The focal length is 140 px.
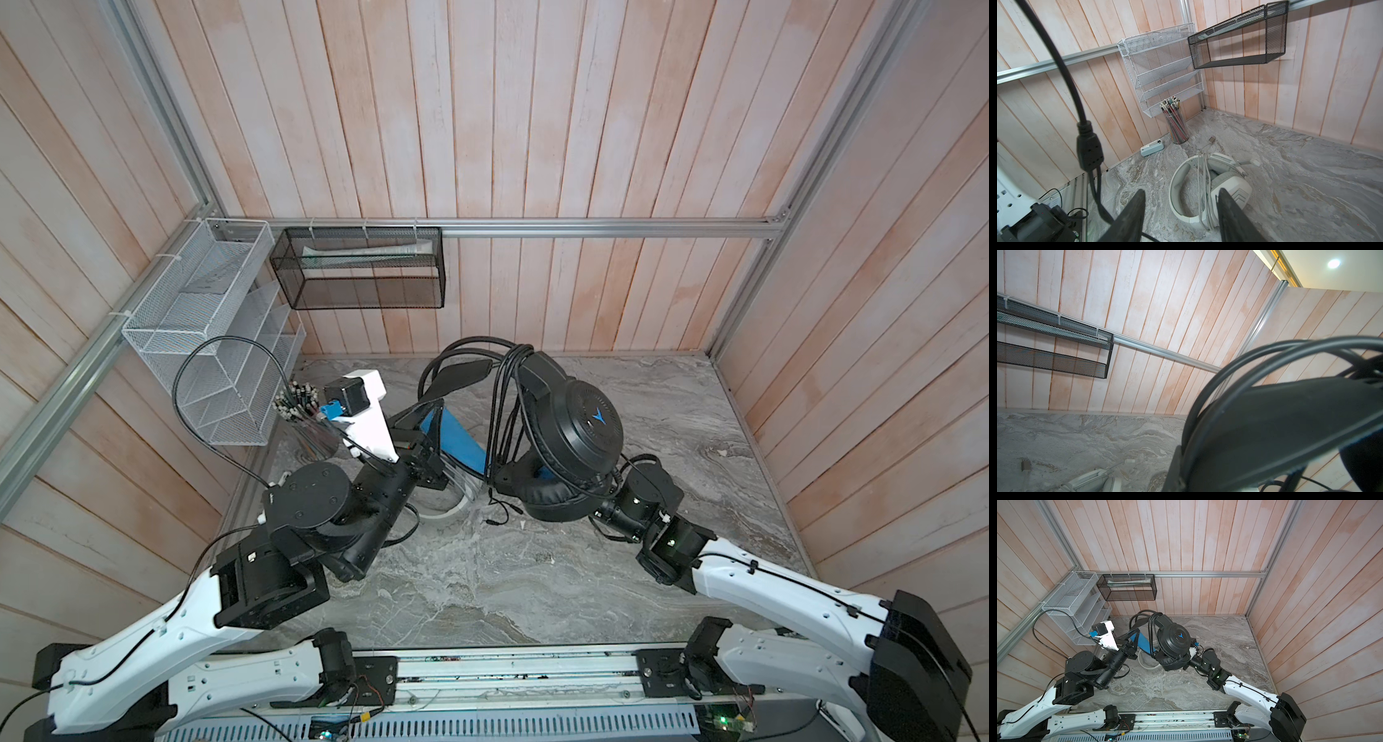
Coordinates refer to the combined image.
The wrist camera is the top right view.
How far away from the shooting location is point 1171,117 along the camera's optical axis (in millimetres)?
567

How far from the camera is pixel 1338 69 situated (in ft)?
1.233

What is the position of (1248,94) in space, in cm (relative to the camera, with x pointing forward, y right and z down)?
(62.9, 31.8, -10.6)

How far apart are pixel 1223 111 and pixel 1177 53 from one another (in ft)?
1.316

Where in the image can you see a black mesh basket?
(1237, 42)

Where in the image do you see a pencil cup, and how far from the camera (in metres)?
[1177,127], 0.588 metres

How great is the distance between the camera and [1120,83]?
0.634 metres

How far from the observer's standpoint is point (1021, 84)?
0.466m

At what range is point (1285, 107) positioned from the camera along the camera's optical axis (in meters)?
0.522

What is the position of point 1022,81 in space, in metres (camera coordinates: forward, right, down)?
(0.466, -0.547, -0.118)

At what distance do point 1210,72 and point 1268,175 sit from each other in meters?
0.562

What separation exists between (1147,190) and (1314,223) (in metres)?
0.423

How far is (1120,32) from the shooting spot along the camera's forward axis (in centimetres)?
58.7

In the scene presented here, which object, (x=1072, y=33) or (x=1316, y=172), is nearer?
(x=1316, y=172)

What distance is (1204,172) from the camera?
33.5 cm

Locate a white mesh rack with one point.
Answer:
(1162,69)

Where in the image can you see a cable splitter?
[1089,149]

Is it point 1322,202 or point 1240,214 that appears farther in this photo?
point 1322,202

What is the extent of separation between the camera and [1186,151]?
1.841ft

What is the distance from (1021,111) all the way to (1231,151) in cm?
76.5

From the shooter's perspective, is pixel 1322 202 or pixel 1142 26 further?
pixel 1142 26

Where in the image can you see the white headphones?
(1231, 193)
